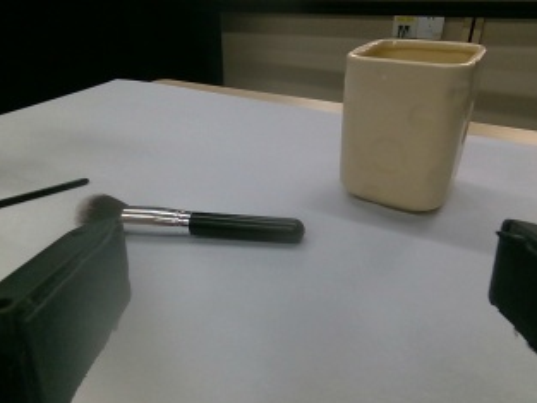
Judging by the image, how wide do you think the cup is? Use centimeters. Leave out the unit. 8.1
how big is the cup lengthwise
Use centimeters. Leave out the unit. 13.2
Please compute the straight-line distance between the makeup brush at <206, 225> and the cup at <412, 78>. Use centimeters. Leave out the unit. 16.4
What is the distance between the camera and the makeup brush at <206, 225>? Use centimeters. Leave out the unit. 25.9
